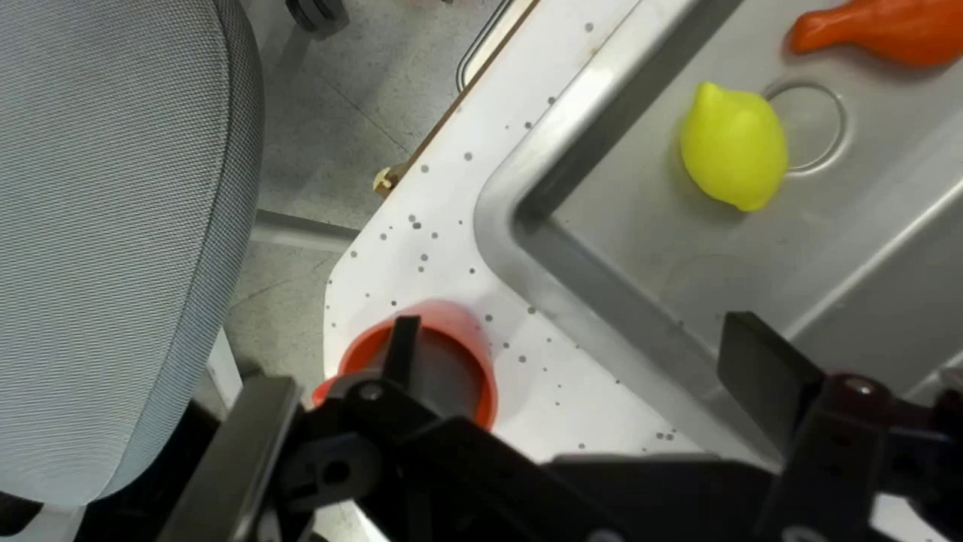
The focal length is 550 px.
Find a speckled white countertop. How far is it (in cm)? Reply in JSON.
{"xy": [444, 207], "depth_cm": 21.8}
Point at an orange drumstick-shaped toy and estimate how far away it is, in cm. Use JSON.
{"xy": [895, 34], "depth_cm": 22.0}
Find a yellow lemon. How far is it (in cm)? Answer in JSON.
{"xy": [733, 147], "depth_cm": 22.5}
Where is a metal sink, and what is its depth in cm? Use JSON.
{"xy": [504, 233], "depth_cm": 21.4}
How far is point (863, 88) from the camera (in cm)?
24.6
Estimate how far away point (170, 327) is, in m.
0.37
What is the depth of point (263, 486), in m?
0.09
